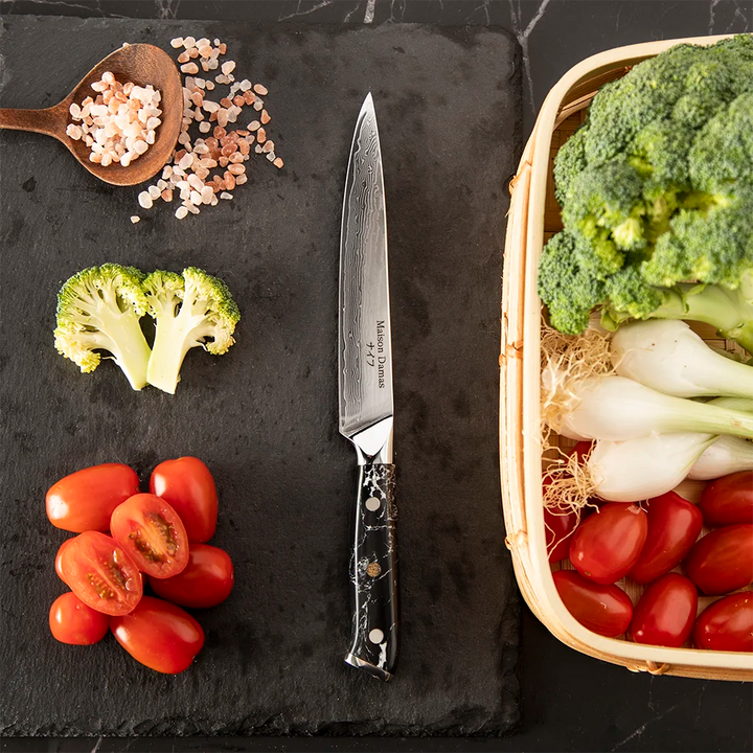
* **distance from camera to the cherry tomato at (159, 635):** 0.426 m
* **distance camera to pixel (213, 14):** 0.513 m
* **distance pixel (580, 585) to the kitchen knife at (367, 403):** 0.116 m
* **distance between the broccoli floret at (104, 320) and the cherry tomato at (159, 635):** 0.135 m
